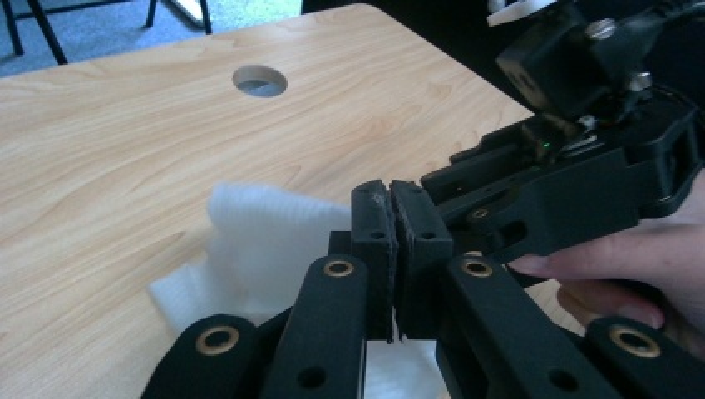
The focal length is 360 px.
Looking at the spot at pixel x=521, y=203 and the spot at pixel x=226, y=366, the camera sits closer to the spot at pixel x=226, y=366.
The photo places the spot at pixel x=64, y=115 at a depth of 25.3 centimetres.
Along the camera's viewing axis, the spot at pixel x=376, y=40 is 43.4 centimetres out.
